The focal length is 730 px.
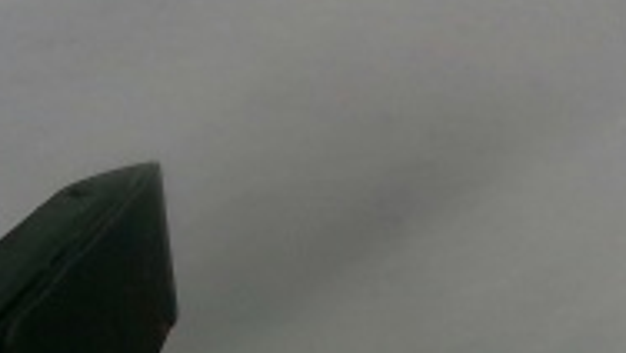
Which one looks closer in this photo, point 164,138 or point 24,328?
point 24,328

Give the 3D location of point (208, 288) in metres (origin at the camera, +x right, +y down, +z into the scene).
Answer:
(-0.022, 0.024, 0.160)

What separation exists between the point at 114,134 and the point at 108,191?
2.67 inches

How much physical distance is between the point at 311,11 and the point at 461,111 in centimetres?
3.8

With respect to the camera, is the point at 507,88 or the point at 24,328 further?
the point at 507,88

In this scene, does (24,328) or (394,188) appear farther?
(394,188)

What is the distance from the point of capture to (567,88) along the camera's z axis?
6.08 inches

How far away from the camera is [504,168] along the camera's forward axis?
6.19 inches

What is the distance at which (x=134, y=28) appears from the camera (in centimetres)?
15.1

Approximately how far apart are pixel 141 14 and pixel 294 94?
0.114 ft

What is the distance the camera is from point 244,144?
155mm

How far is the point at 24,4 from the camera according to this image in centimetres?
15.0

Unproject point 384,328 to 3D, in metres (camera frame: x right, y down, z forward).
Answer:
(0.016, 0.034, 0.162)

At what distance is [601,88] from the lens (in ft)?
0.507

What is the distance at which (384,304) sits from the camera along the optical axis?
0.161m

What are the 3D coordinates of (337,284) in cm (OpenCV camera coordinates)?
(0.6, 2.4, 16.1)

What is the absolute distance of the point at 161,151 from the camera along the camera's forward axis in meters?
0.155

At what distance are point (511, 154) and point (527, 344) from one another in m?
0.045

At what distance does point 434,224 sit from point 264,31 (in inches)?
2.18

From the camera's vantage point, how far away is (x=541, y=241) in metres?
0.160
